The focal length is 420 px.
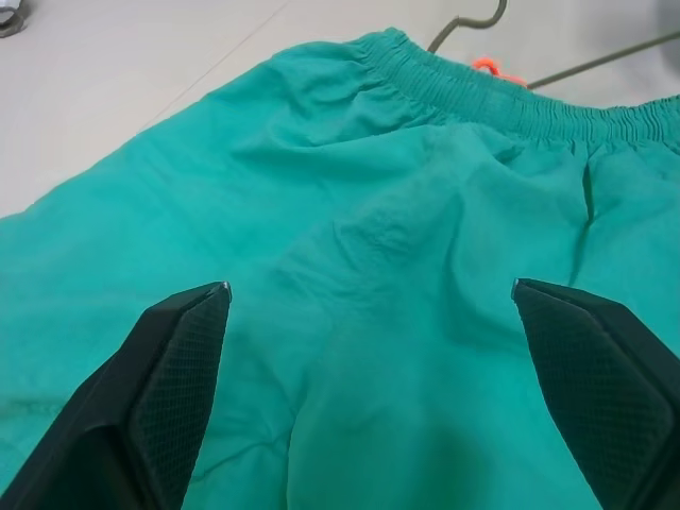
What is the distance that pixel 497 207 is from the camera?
18.6 cm

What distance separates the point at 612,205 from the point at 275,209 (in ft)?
0.508

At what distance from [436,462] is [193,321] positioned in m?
0.094

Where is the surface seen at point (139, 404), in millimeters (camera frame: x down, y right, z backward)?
(21, -29, -60)

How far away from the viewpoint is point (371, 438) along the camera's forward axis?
13.9 cm

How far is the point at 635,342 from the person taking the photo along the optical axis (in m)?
0.067

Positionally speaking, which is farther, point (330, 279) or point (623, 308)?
point (330, 279)

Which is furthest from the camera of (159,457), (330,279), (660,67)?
(660,67)

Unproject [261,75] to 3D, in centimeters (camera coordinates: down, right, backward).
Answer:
(-10.6, -4.6, -24.4)

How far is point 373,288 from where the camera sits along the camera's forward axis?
16.5 cm

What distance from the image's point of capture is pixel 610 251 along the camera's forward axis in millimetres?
177

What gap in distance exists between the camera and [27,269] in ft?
0.585

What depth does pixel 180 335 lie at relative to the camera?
7.5cm

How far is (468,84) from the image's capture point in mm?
235

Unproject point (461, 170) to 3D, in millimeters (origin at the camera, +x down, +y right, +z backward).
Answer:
(-40, 55, -192)

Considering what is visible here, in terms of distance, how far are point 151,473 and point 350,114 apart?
8.16 inches

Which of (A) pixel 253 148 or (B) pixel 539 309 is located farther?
(A) pixel 253 148

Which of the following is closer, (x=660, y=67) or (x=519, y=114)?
(x=519, y=114)

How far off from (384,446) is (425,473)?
0.049 ft

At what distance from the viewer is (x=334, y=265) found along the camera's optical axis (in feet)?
0.559

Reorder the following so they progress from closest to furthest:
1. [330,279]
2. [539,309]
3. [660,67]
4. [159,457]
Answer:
[159,457] < [539,309] < [330,279] < [660,67]

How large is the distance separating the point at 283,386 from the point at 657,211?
177mm

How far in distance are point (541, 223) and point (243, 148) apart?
6.01 inches
